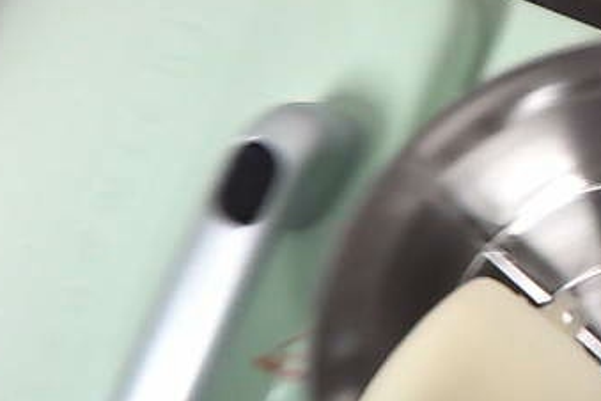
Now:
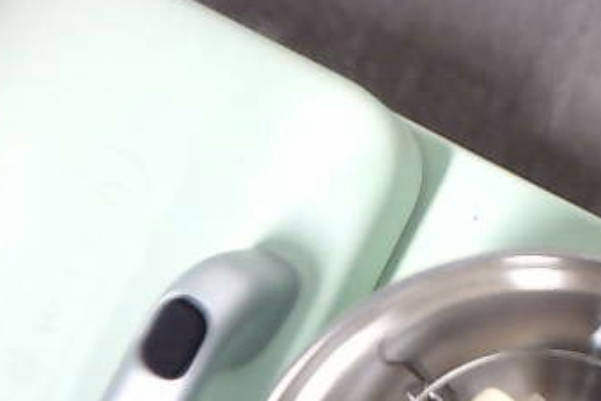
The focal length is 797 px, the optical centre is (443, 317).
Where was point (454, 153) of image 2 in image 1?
[511, 2]
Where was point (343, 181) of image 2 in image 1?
[400, 29]
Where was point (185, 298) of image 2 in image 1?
[256, 142]
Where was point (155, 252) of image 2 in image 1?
[218, 121]
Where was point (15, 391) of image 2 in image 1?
[92, 273]
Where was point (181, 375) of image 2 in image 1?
[256, 218]
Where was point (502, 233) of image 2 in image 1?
hidden
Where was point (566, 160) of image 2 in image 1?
out of view
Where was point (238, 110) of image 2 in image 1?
out of view
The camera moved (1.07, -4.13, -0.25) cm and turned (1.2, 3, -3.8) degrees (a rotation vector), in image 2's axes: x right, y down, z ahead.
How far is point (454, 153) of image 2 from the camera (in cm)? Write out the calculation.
Same point in image 1: (511, 2)
Lens distortion: small
With the camera's turn undone = (511, 2) rotated by (-1.2, -3, 3.8) degrees = (489, 26)
Shift in y = 26 - 153 = -127 px
Pixels from centre = 26 - 317 = -291 px
Depth = (focal length * move down - pixels from centre * move ahead) / shift = (797 * (-4.13) - (-291) * (-0.25)) / (-127) = (-3291.61 - 72.75) / (-127) = -3364.36 / (-127) = 26.5 cm
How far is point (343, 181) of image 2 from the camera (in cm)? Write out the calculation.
Same point in image 1: (400, 29)
Lens distortion: small
With the camera's turn undone = (400, 29) rotated by (-1.2, -3, 3.8) degrees = (377, 43)
Shift in y = 43 - 181 = -138 px
Pixels from centre = 43 - 317 = -274 px
Depth = (focal length * move down - pixels from centre * move ahead) / shift = (797 * (-4.13) - (-274) * (-0.25)) / (-138) = (-3291.61 - 68.5) / (-138) = -3360.11 / (-138) = 24.3 cm
